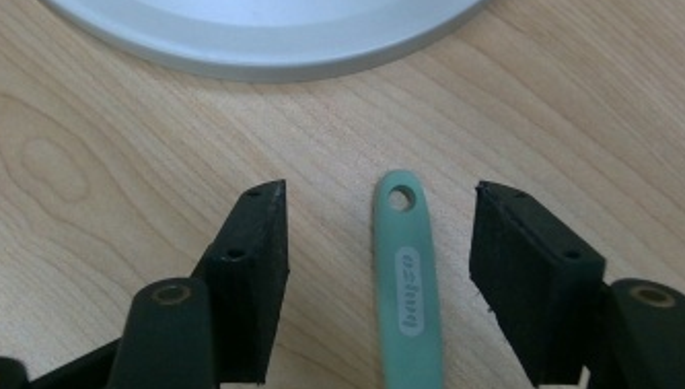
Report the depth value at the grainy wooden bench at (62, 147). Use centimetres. About 13.3cm
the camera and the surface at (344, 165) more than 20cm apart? No
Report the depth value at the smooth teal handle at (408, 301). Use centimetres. About 12.5cm
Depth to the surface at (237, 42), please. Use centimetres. About 12.9cm
